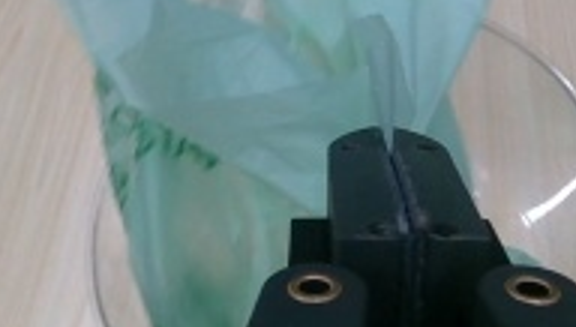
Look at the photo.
The z-distance from the camera to point (457, 259) is eight centimetres.
From where the picture was taken, point (529, 295) is about seven centimetres away.
From the lens, point (559, 316) is about seven centimetres away.
When point (334, 274) and point (88, 304) are compared by distance to the camera, the closer is point (334, 274).
Point (403, 187) is at a depth of nine centimetres.
Point (418, 232) sits eight centimetres from the camera.
